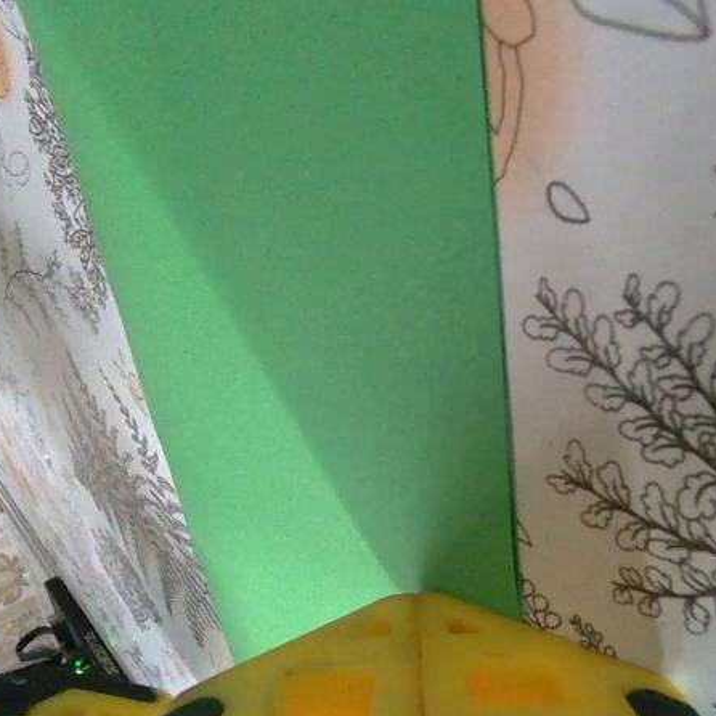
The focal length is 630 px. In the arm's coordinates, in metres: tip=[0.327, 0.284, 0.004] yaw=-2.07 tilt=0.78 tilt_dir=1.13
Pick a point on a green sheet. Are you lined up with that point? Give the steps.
Green sheet: pixel (280, 159)
Spot straight below the gripper: (429, 621)
Error right in the picture ~ -0.025 m
Error up in the picture ~ 0.064 m
Picture right, in the arm's axes = (cos(yaw), sin(yaw)) = (cos(-2.07), sin(-2.07)) = (-0.479, -0.878)
Picture up, in the arm's axes = (-sin(yaw), cos(yaw)) = (0.878, -0.479)
Move = error right * picture right + error up * picture up = -0.025 * (-0.479, -0.878) + 0.064 * (0.878, -0.479) = (0.068, -0.009) m
New position = tip + move = (0.327, 0.284) + (0.068, -0.009) = (0.395, 0.275) m
Length of the move = sqrt(0.068**2 + (-0.009)**2) = 0.069 m
Lined up (within 0.02 m)? 0.069 >= 0.02, so no
